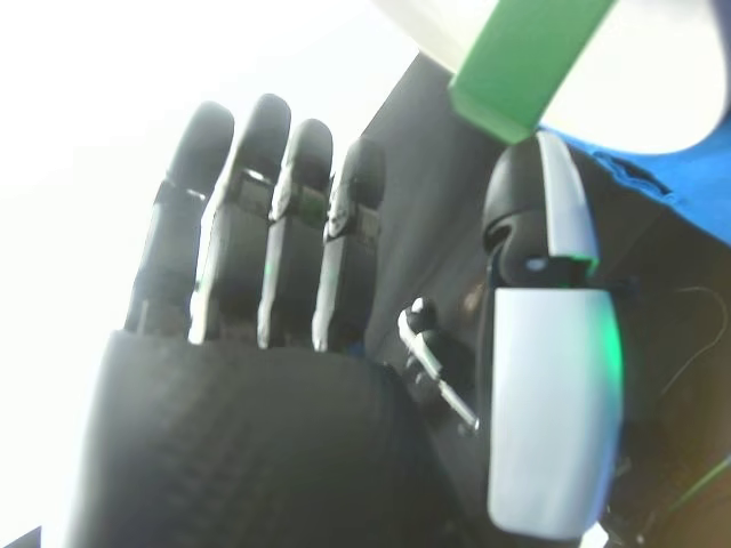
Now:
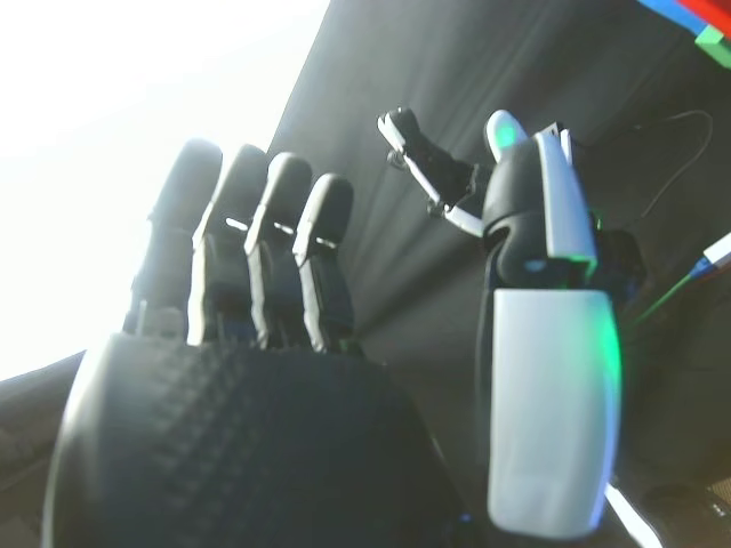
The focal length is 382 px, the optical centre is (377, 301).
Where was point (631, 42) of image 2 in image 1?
[631, 222]
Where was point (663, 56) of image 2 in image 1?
[663, 237]
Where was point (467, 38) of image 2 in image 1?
[470, 202]
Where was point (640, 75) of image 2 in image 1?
[641, 251]
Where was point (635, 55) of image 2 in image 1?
[636, 233]
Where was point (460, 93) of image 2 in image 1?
[463, 250]
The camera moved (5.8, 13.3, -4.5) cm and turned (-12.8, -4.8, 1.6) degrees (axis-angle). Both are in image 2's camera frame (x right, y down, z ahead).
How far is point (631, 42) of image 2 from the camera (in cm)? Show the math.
In image 1: (631, 222)
Lens distortion: too large to triangulate
Depth ≈ 56.4 cm
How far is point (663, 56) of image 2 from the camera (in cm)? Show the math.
In image 1: (663, 237)
Lens distortion: too large to triangulate
Depth ≈ 55.1 cm
